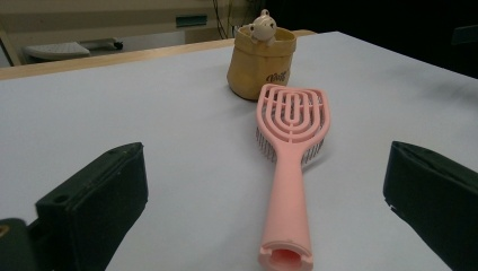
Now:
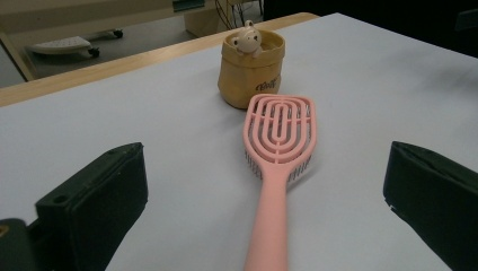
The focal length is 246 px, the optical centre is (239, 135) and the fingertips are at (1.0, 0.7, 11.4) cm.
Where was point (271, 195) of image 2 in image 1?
[287, 171]
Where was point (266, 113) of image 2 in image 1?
[278, 99]
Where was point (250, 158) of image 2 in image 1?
[263, 139]
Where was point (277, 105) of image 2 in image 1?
[288, 94]
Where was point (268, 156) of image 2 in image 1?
[282, 135]
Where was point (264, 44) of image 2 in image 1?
[276, 37]
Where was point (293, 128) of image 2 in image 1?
[306, 112]
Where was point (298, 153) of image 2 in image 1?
[311, 134]
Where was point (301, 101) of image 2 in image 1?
[312, 91]
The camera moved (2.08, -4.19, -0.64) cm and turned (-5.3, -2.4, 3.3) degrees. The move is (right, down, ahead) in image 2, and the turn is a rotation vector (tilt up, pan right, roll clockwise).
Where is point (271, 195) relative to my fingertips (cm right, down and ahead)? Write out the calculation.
In image 1: (287, 171)
Lens distortion: small
Without the rotation = (287, 171) rotated by (5.3, 2.4, -3.3) degrees = (299, 145)
Disparity in y = 145 - 195 = -50 px
Pixels from centre = 145 - 135 = 10 px
Depth = (focal length * move down - pixels from centre * move ahead) / disparity = (246 * (-4.19) - 10 * (-0.64)) / (-50) = (-1030.74 - (-6.4)) / (-50) = -1024.34 / (-50) = 20.5 cm
Right of the camera = (x - centre x) * depth / focal length = (271 - 239) * 20.5 / 246 = 2.7 cm
Down from the camera = (y - centre y) * depth / focal length = (195 - 135) * 20.5 / 246 = 5.0 cm
From the fingertips = (right, down, depth) - fingertips = (2.7, 5.0, 20.5) - (1.0, 0.7, 11.4) = (1.7, 4.3, 9.1) cm
Between the fingers? no
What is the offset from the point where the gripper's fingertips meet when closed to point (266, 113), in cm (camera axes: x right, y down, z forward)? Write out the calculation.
In image 1: (278, 99)
Lens distortion: small
Without the rotation = (278, 99) rotated by (5.3, 2.4, -3.3) degrees = (287, 72)
Disparity in y = 72 - 113 = -41 px
Pixels from centre = 72 - 135 = -63 px
Depth = (focal length * move down - pixels from centre * move ahead) / disparity = (246 * (-4.19) - (-63) * (-0.64)) / (-41) = (-1030.74 - 40.32) / (-41) = -1071.06 / (-41) = 26.1 cm
Right of the camera = (x - centre x) * depth / focal length = (266 - 239) * 26.1 / 246 = 2.9 cm
Down from the camera = (y - centre y) * depth / focal length = (113 - 135) * 26.1 / 246 = -2.3 cm
From the fingertips = (right, down, depth) - fingertips = (2.9, -2.3, 26.1) - (1.0, 0.7, 11.4) = (1.9, -3.0, 14.7) cm
Between the fingers? no
